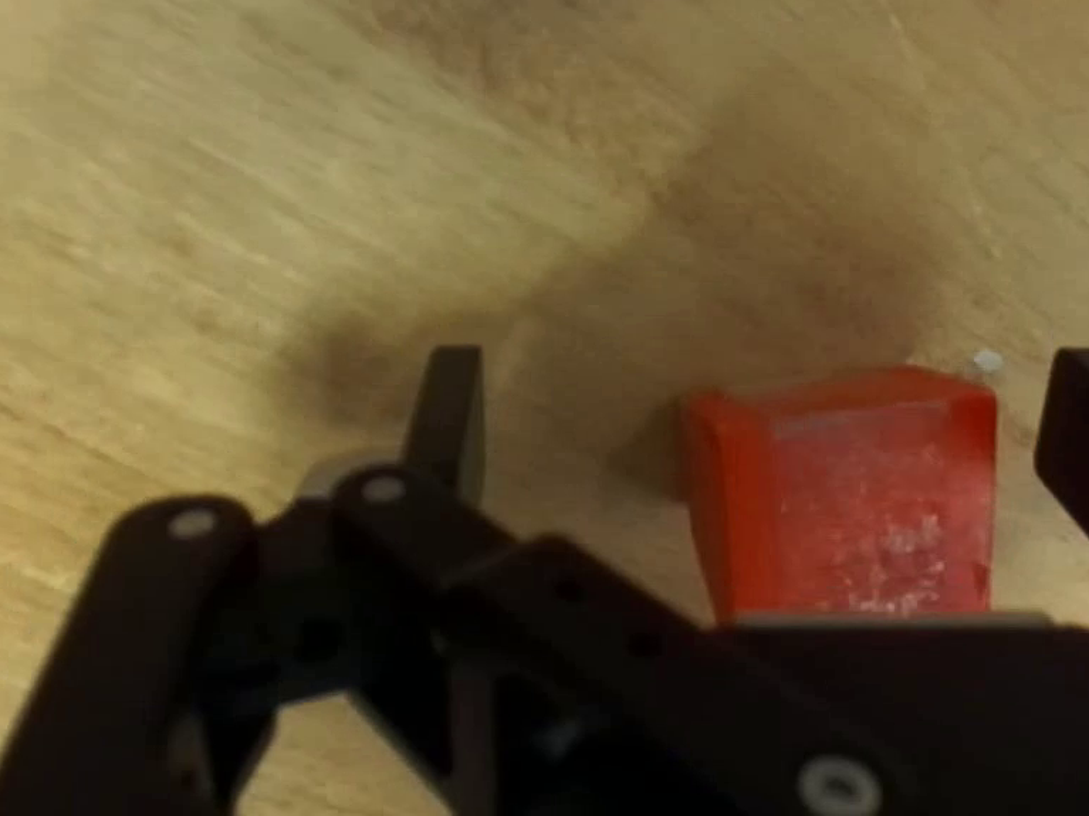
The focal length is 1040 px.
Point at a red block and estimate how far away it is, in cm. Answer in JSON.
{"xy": [852, 490], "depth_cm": 15.0}
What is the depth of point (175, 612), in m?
0.093
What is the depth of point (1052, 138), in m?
0.165
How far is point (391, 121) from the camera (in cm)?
15.7
